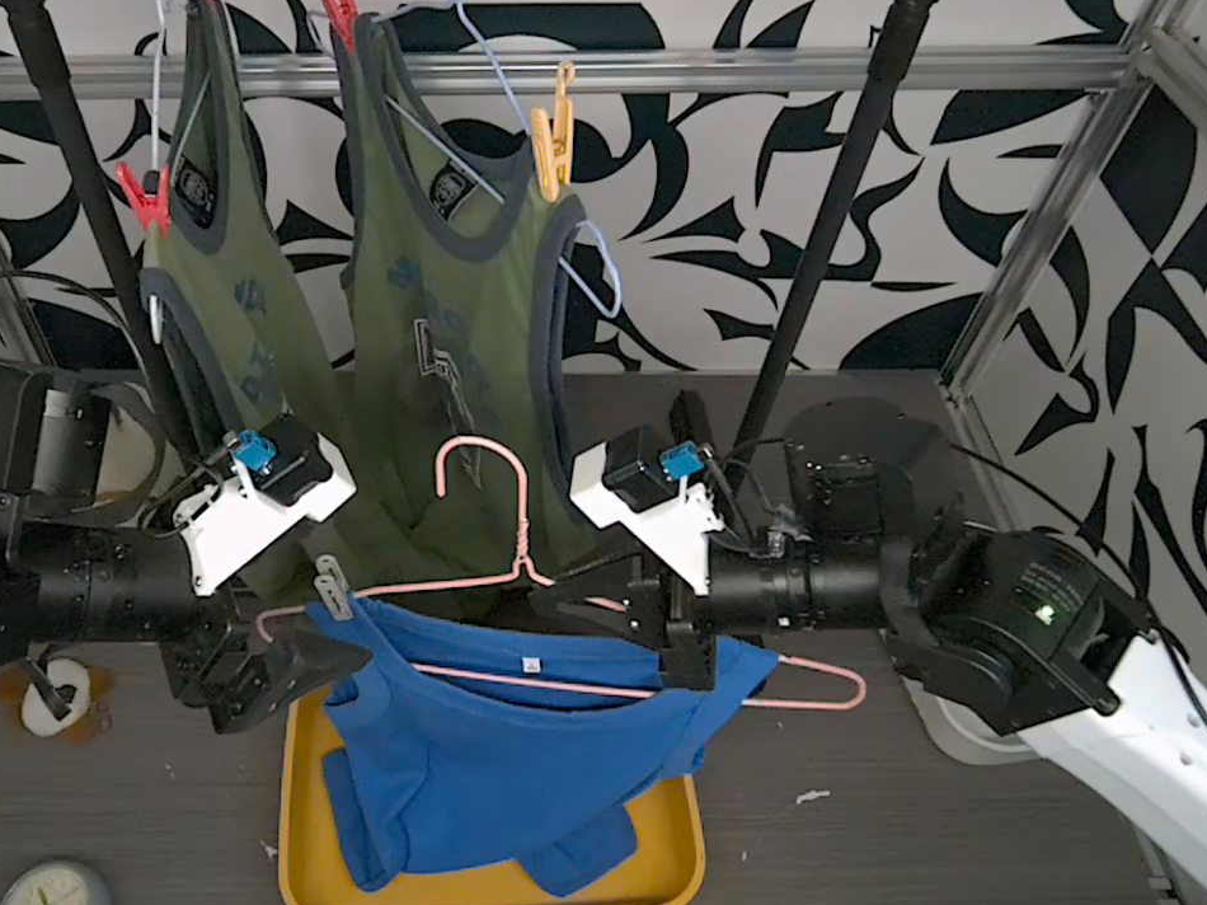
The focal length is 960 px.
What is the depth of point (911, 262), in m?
1.157
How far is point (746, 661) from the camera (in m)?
0.570
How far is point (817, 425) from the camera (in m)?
0.457
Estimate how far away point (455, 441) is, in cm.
49.2
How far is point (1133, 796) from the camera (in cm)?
42.6
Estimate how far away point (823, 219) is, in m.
0.750
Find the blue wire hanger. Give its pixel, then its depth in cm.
(591, 259), 116.2 cm
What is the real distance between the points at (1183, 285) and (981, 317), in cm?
29.0
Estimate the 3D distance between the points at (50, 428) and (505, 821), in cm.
58.3
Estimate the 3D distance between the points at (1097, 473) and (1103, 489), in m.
0.018
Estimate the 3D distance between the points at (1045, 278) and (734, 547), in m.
0.816
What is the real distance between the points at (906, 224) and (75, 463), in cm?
100.6
